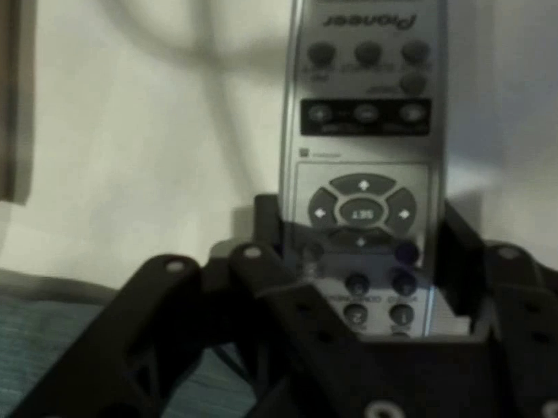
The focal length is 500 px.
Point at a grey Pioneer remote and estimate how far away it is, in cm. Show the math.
Position in the image: (362, 182)
Edge pixels: (283, 130), (444, 133)
Span in the image = sqrt((444 - 283)**2 + (133 - 130)**2) = 161 px
Real span ~ 4.3 cm
Depth = focal length * real span / span in the image = 500 * 4.3 / 161 = 13.4 cm
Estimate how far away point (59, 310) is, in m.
0.16
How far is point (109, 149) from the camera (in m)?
0.16
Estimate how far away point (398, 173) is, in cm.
13.6
